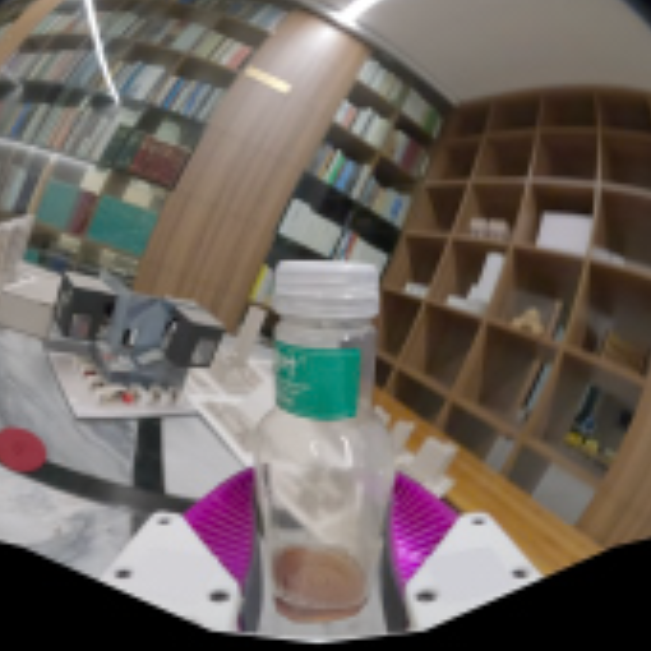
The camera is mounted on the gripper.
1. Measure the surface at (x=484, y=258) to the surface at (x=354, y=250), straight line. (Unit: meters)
0.974m
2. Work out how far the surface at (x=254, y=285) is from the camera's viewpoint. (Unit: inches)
87.5in
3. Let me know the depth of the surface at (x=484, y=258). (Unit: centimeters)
216.9cm
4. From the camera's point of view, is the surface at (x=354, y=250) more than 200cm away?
yes
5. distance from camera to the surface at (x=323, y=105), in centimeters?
209.3cm
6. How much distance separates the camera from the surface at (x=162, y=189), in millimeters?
1969mm
